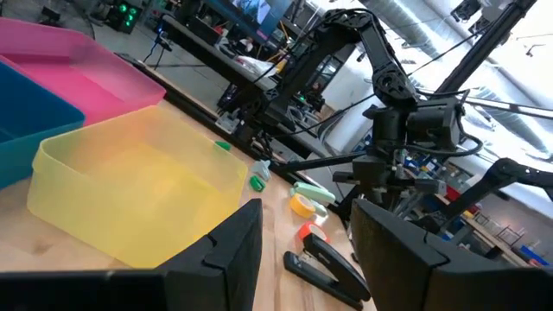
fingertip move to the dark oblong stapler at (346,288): Right by 0.10 metres, down by 0.29 metres and forward by 0.25 metres.
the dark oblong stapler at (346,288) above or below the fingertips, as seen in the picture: Below.
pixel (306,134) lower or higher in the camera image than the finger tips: Higher.
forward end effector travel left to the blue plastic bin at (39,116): 0.21 metres.
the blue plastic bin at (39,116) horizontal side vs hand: Left.
